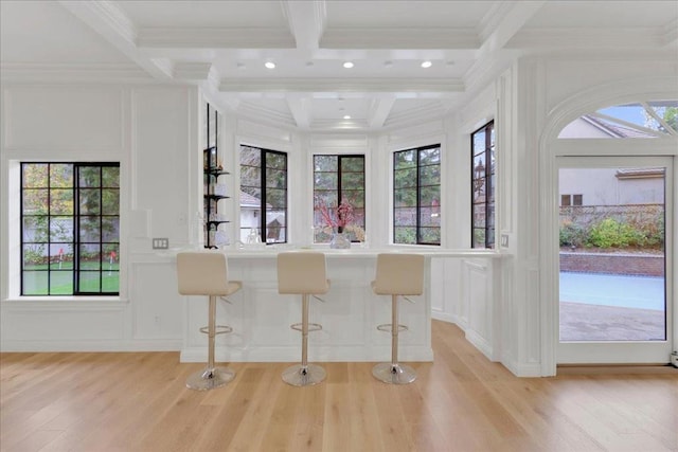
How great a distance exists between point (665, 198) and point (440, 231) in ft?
8.12

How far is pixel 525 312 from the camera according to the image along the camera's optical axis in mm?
3264

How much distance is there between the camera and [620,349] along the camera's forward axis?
3.32 metres

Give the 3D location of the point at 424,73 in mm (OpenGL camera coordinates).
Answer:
(961, 1720, -3945)

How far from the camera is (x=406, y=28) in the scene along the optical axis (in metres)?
3.04

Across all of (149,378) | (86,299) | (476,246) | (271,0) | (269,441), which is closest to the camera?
(269,441)

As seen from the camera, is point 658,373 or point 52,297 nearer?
point 658,373

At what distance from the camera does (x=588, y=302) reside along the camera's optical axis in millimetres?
3355

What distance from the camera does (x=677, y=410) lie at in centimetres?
264

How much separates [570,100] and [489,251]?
157cm

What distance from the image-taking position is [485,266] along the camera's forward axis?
12.6 feet

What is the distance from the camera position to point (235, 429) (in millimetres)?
2393

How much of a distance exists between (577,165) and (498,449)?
2591 millimetres

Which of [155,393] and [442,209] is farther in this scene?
[442,209]

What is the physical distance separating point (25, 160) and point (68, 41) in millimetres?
1456

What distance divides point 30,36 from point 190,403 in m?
3.55

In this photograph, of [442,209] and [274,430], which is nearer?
[274,430]

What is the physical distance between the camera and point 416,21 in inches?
117

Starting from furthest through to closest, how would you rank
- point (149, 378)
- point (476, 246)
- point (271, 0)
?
point (476, 246), point (149, 378), point (271, 0)

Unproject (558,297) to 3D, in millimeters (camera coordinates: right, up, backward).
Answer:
(2073, -679, -3301)

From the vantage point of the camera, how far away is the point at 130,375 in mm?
3221

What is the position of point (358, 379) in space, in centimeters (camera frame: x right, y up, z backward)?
(17, -137, -312)

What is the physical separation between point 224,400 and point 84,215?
9.00ft
